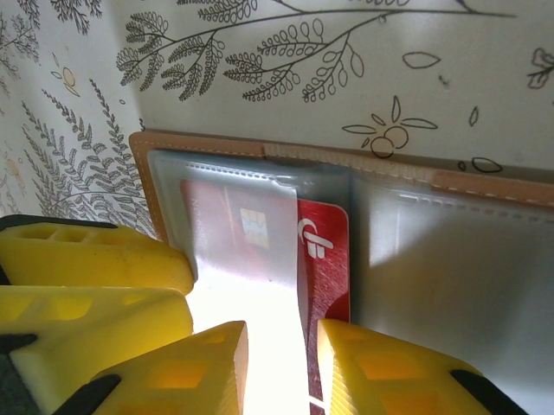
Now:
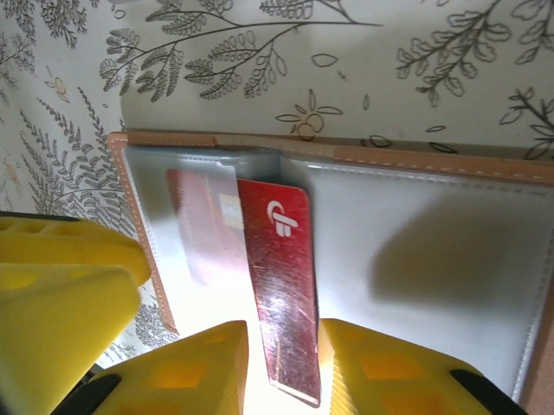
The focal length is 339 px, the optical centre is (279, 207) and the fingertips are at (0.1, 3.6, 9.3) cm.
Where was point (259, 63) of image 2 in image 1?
[326, 60]
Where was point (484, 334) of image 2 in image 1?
out of view
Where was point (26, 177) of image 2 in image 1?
[29, 174]
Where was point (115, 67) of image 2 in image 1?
[136, 57]
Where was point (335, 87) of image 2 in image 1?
[431, 95]
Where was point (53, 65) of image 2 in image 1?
[60, 53]
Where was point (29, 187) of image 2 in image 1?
[33, 184]
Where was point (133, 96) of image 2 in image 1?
[157, 92]
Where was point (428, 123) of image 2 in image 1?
out of view
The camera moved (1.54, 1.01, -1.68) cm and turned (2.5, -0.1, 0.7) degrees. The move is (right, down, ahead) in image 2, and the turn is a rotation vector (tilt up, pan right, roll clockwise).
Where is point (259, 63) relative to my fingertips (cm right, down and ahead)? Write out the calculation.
Match in image 1: (326, 60)
Lens distortion: small
Corrected for the turn = (326, 60) rotated by (-2.5, 0.1, -0.7) degrees = (324, 77)
Parallax in x = 324 - 259 = 65 px
Pixels from centre = 324 - 279 = 45 px
Depth = (focal length * move right - pixels from centre * move ahead) / parallax = (339 * 1.54 - 45 * (-1.68)) / 65 = (522.06 - (-75.6)) / 65 = 597.66 / 65 = 9.2 cm
Right of the camera = (x - centre x) * depth / focal length = (259 - 279) * 9.2 / 339 = -0.5 cm
Down from the camera = (y - centre y) * depth / focal length = (63 - 207) * 9.2 / 339 = -3.9 cm
Offset = (right, down, depth) - fingertips = (-0.5, -3.9, 9.2) - (0.1, 3.6, 9.3) = (-0.6, -7.5, -0.1) cm
Between the fingers? no
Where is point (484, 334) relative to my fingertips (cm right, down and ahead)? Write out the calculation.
Match in image 1: out of view, so can't triangulate
Estimated depth: about 8.0 cm
Right of the camera = (x - centre x) * depth / focal length = (484 - 279) * 8.0 / 339 = 4.8 cm
Down from the camera = (y - centre y) * depth / focal length = (334 - 207) * 8.0 / 339 = 3.0 cm
Offset = (right, down, depth) - fingertips = (4.8, 3.0, 8.0) - (0.1, 3.6, 9.3) = (4.7, -0.6, -1.3) cm
Between the fingers? maybe
